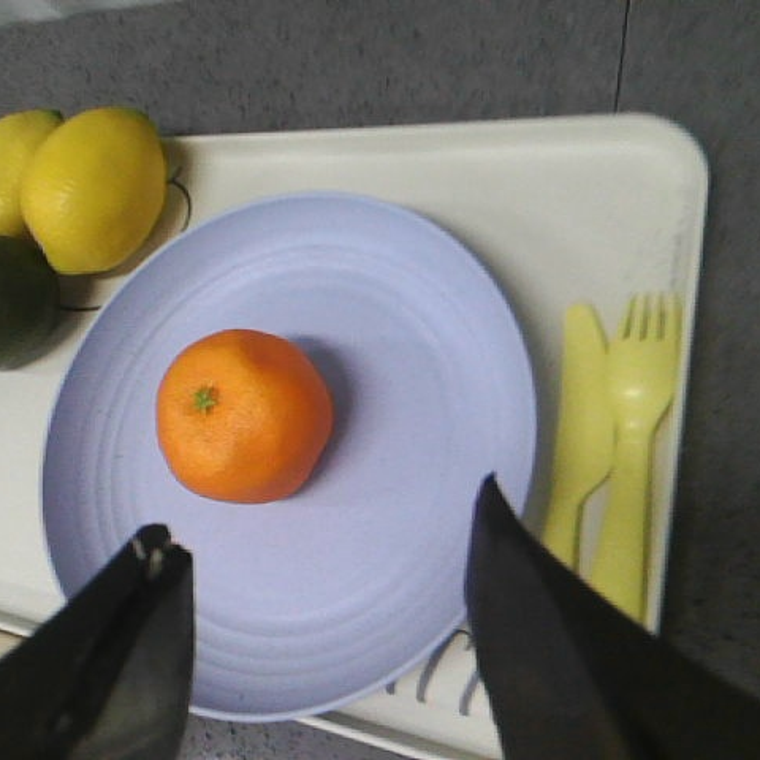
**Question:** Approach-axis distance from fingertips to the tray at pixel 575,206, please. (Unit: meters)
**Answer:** 0.245 meters

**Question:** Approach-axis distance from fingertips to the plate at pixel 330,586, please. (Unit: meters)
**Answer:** 0.173 meters

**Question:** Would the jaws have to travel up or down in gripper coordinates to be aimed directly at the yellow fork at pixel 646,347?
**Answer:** down

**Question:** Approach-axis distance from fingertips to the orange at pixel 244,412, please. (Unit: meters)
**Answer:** 0.170 meters

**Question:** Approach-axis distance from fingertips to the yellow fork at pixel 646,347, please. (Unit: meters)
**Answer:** 0.186 meters

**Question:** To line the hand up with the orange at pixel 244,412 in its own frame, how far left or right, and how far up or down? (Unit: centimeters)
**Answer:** 2.8 centimeters left; 5.0 centimeters down

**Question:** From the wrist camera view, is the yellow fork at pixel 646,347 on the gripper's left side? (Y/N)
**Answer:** N

